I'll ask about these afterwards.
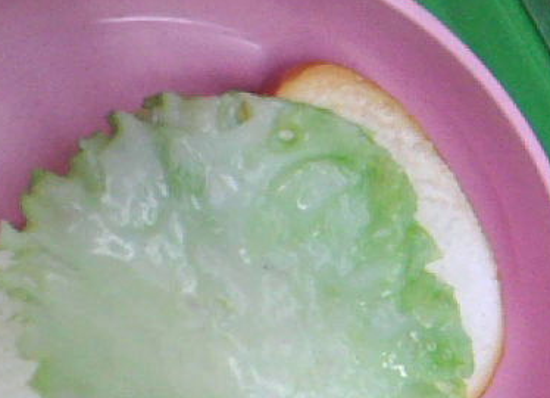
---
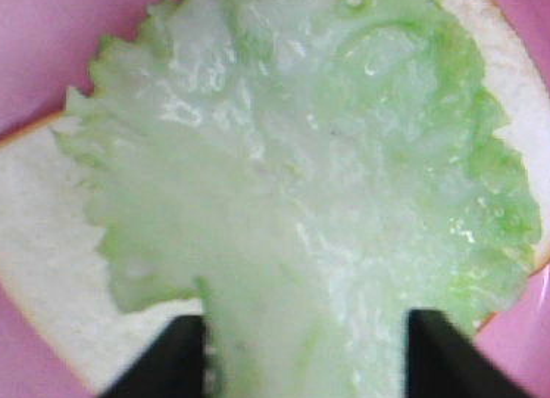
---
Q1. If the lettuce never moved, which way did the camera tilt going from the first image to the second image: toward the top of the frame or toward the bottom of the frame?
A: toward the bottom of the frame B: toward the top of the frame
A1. A

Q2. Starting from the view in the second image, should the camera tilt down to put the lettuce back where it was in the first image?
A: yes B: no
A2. B

